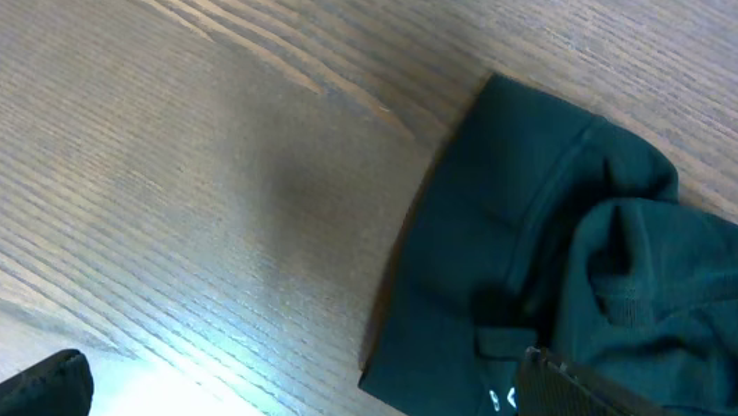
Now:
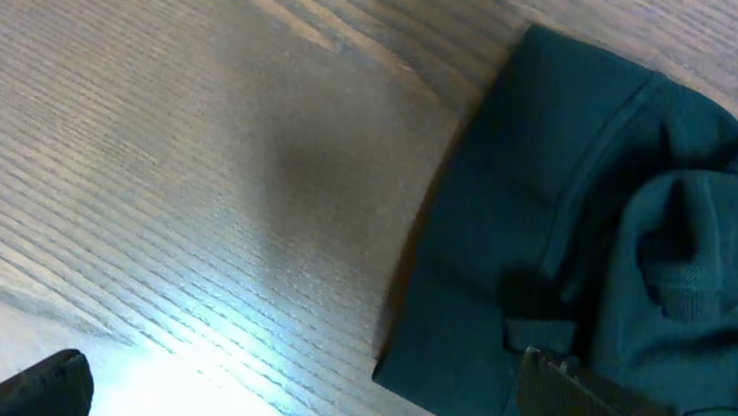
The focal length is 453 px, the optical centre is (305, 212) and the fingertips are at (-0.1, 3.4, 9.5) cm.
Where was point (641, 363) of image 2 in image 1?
[596, 365]
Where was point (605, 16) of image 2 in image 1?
[554, 67]
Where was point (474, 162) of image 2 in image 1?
[447, 191]
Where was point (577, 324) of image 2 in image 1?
[537, 332]
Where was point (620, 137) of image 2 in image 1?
[571, 170]
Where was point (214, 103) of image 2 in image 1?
[216, 139]
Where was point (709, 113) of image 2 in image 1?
[643, 150]
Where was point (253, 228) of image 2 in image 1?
[249, 251]
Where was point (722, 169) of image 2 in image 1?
[653, 197]
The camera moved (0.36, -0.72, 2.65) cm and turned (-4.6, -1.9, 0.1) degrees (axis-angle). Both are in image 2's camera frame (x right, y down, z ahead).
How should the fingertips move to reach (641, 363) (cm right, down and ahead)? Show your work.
In image 1: (596, 365)
Lens distortion: small
Corrected for the turn = (596, 365) rotated by (4.6, 1.9, -0.1) degrees = (611, 328)
Parallax in y = 328 - 363 = -35 px
Pixels from centre = 328 - 212 = 116 px
Depth = (focal length * move down - pixels from centre * move ahead) / parallax = (453 * (-0.72) - 116 * 2.65) / (-35) = (-326.16 - 307.4) / (-35) = -633.56 / (-35) = 18.1 cm
Right of the camera: about 13.6 cm
Down from the camera: about 6.2 cm
From the fingertips = (right, down, depth) - fingertips = (13.6, 6.2, 18.1) - (-0.1, 3.4, 9.5) = (13.7, 2.8, 8.6) cm
If I closed now, would that point be between the fingertips? no
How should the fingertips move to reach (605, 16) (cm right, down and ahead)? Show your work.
In image 1: (554, 67)
Lens distortion: small, but the point shifts too little to triangulate reliably
Estimated depth: about 24.1 cm
Right of the camera: about 16.2 cm
Down from the camera: about -10.6 cm
From the fingertips = (right, down, depth) - fingertips = (16.2, -10.6, 24.1) - (-0.1, 3.4, 9.5) = (16.3, -14.0, 14.6) cm
If I closed now, would that point be between the fingertips? no
